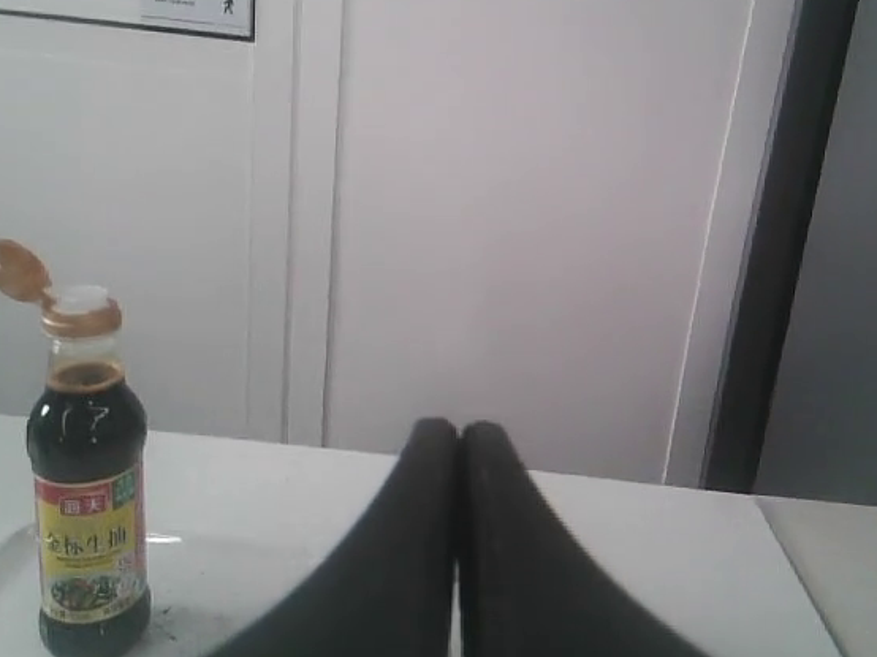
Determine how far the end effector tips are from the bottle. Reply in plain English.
Looks like 42.3 cm.
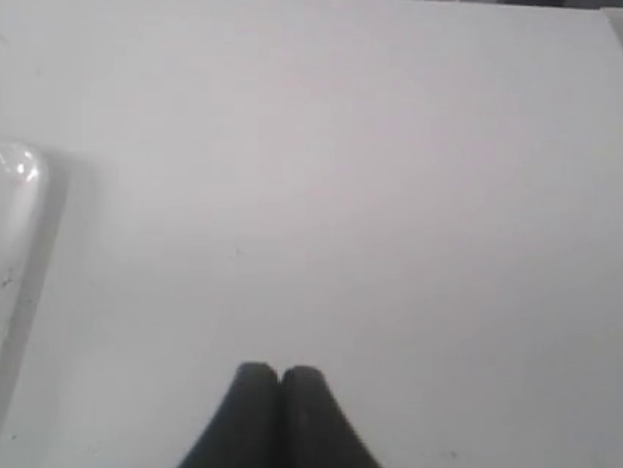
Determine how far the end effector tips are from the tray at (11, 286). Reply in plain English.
Looks like 26.5 cm.
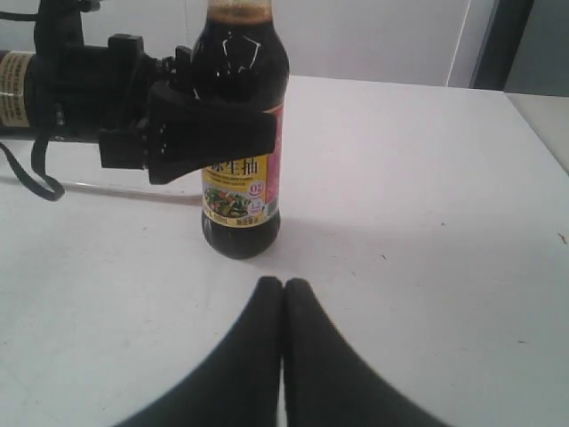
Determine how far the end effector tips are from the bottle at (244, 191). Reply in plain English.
Looks like 18.8 cm.
